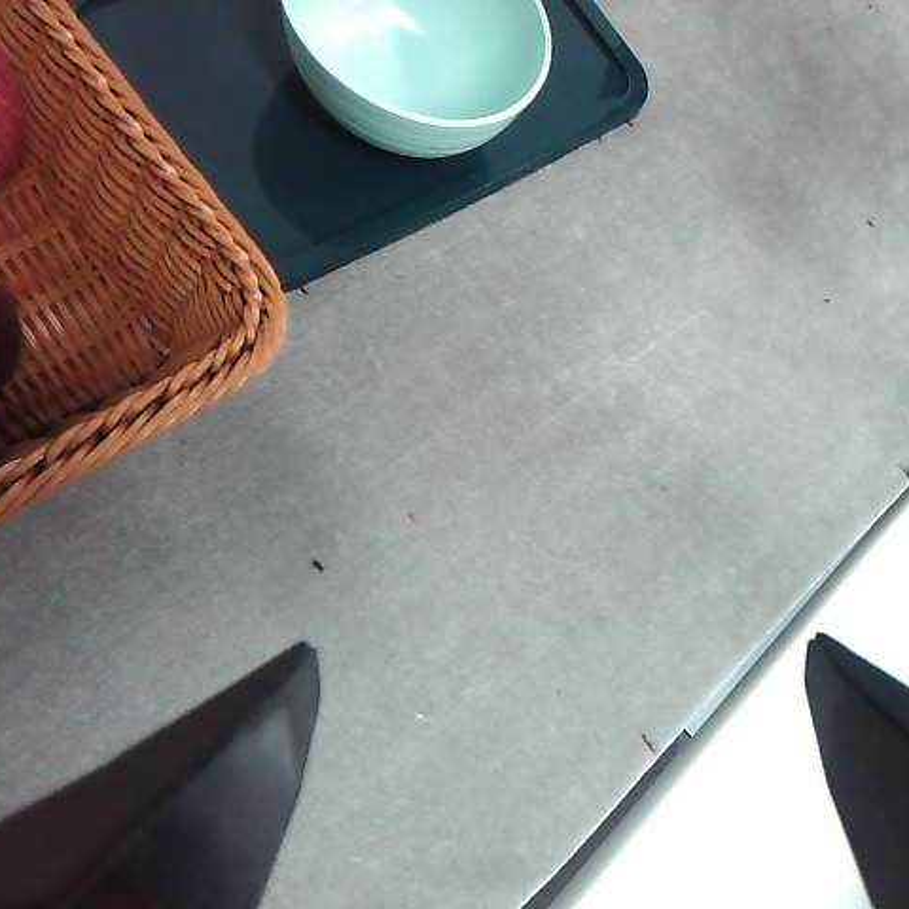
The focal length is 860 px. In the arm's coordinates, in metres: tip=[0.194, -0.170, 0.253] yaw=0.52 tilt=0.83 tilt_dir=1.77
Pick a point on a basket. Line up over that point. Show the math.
Basket: at (116, 322)
Spot straight below the gripper: (366, 773)
Error right in the picture ≈ -0.113 m
Error up in the picture ≈ 0.161 m
Picture right, in the arm's axes = (cos(yaw), sin(yaw)) = (cos(0.52), sin(0.52)) = (0.868, 0.497)
Picture up, in the arm's axes = (-sin(yaw), cos(yaw)) = (-0.497, 0.868)
Move = error right · picture right + error up · picture up = -0.113 · (0.868, 0.497) + 0.161 · (-0.497, 0.868) = (-0.178, 0.084) m
Goal = tip + move = (0.194, -0.170) + (-0.178, 0.084) = (0.016, -0.086) m
Distance to move = √((-0.178)² + 0.084²) = 0.197 m
Lined up already (within 0.02 m)? 0.197 ≥ 0.02, so no
